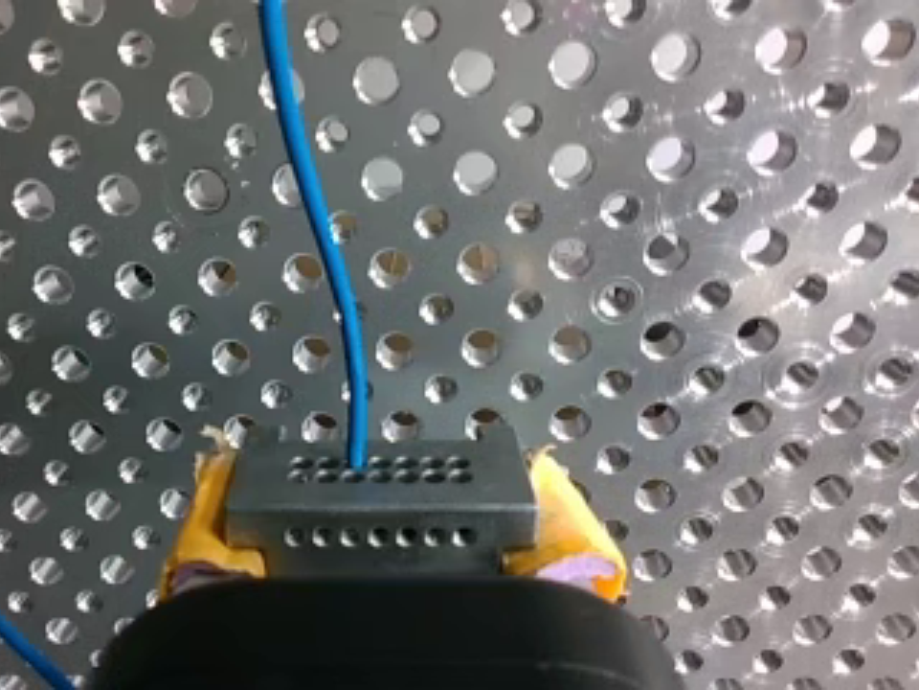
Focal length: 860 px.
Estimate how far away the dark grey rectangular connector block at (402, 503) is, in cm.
11.3
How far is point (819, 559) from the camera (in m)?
0.216
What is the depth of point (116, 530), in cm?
23.0
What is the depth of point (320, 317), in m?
0.202
